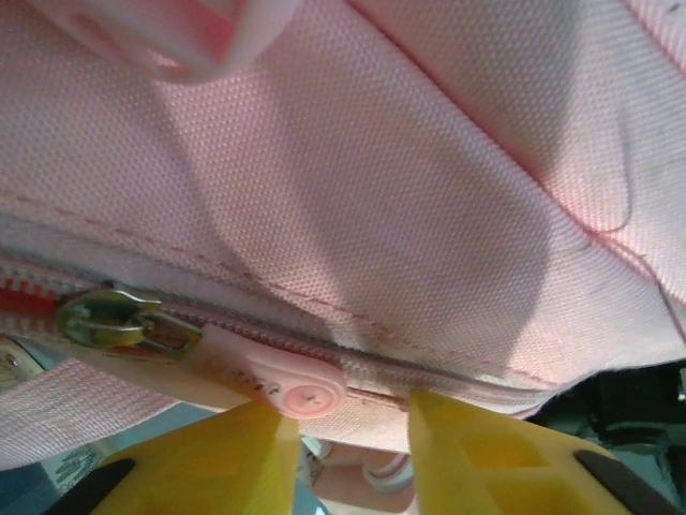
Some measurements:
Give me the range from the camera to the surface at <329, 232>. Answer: Maybe 7.4 cm.
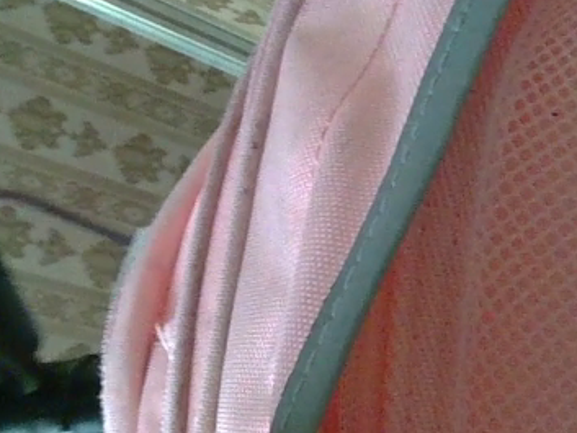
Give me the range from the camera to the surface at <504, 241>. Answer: Maybe 10.4 cm.
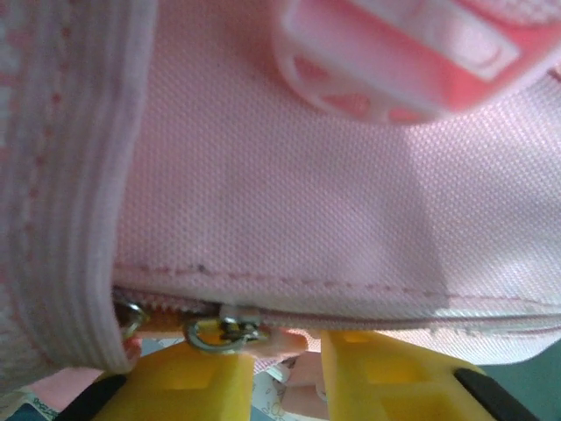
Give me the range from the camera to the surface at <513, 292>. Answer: Maybe 8.5 cm.
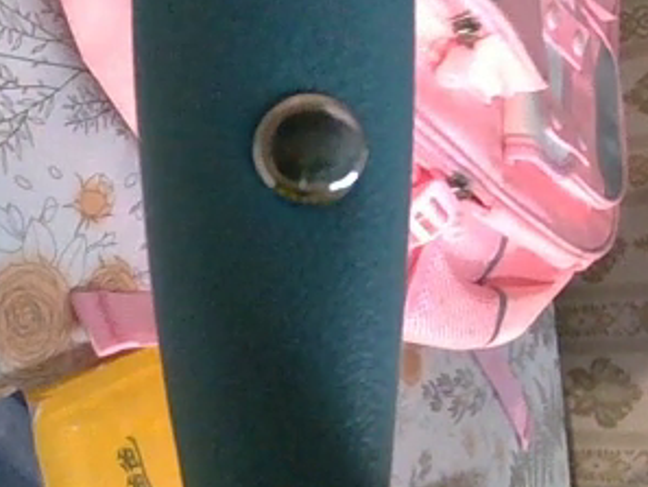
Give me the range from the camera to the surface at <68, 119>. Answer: Maybe 31.7 cm.
